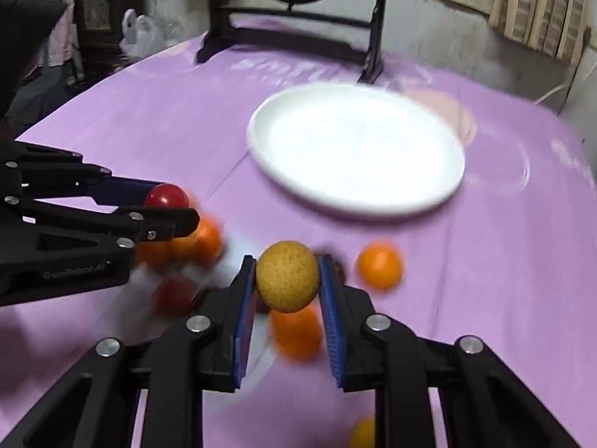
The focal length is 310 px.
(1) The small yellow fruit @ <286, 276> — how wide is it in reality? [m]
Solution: 0.023 m
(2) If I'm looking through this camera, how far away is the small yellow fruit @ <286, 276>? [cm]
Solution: 10.6 cm
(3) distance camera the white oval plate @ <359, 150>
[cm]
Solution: 36.8 cm
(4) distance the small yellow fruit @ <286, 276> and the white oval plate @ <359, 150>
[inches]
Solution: 11.3 in
